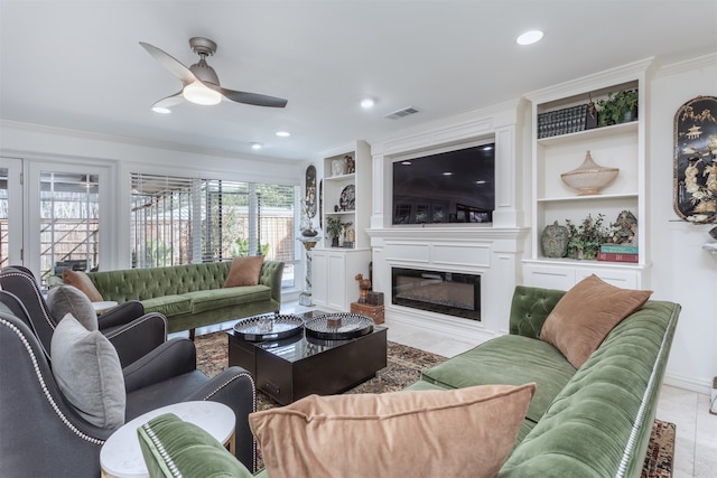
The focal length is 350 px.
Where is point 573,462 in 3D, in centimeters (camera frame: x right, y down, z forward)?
(37, 39, 61)

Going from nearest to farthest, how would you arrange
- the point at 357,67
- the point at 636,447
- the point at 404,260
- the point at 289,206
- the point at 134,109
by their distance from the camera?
the point at 636,447 < the point at 357,67 < the point at 134,109 < the point at 404,260 < the point at 289,206

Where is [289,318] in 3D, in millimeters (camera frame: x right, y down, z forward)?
(-572, 660, 2920)

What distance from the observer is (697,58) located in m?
2.55

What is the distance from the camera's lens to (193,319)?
12.6 feet

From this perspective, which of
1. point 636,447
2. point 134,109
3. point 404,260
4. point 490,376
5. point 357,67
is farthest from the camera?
point 404,260

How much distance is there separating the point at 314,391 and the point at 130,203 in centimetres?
378

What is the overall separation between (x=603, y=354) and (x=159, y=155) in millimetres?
5245

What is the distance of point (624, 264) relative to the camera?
2742 millimetres

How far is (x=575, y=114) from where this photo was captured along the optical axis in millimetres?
3045

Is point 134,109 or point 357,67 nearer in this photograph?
point 357,67

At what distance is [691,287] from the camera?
265 centimetres

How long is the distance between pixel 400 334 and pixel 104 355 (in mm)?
3200

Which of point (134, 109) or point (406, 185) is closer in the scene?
point (134, 109)

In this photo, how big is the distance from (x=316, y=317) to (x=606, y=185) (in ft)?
9.00

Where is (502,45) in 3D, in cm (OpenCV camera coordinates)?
(95, -128, 233)

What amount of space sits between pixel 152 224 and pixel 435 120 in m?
3.91

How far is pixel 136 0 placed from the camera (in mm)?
1836

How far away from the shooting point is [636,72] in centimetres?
264

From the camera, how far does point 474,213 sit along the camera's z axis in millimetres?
3809

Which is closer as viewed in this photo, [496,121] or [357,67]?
[357,67]

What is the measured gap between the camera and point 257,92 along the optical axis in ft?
9.98

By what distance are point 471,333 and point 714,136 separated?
99.4 inches
